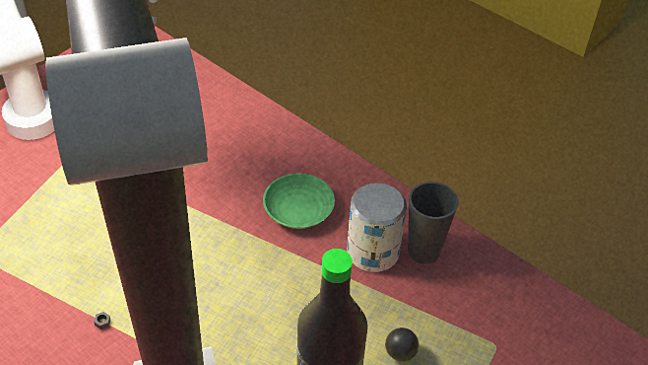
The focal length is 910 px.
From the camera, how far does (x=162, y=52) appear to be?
55.4 cm

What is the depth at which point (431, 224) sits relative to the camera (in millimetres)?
1200

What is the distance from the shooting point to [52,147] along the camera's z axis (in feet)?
4.61

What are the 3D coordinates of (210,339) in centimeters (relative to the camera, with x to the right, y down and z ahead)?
(-14.9, 20.6, 118.3)

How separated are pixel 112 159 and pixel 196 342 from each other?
35.7 centimetres

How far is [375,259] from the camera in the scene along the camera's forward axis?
1240mm

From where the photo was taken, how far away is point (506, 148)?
2.33 meters

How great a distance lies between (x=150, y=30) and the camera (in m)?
0.64

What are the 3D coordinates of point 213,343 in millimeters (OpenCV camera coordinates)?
(-144, 210, 1179)

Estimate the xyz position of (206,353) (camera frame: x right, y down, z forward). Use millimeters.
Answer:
(-130, 189, 1000)

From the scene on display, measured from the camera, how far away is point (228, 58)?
99.55 inches

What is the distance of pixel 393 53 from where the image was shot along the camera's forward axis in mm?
2562

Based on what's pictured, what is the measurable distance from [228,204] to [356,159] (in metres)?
0.21

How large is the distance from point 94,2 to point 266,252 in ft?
2.23

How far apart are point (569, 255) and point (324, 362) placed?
126.2cm

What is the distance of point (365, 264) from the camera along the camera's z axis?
125.2 centimetres
